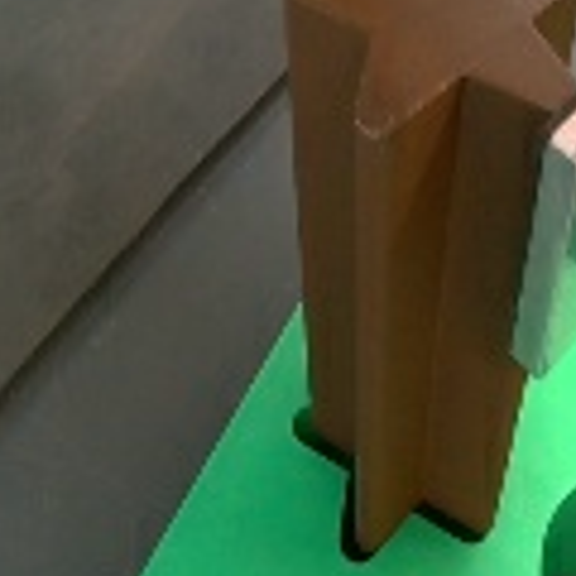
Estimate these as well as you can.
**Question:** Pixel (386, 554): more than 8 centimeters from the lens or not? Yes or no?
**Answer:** Yes

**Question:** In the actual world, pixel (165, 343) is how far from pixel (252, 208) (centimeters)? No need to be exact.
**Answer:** Between pixel (165, 343) and pixel (252, 208), the distance is 6 centimeters.

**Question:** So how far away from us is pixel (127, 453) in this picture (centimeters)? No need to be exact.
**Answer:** The depth of pixel (127, 453) is 26 centimeters.

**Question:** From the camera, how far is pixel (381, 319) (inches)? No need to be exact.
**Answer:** Along the camera's viewing axis, pixel (381, 319) is 6 inches out.

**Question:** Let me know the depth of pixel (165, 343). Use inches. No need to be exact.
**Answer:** From where the picture was taken, pixel (165, 343) is about 11 inches away.

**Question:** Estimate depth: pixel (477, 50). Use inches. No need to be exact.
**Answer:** Pixel (477, 50) sits 5 inches from the camera.

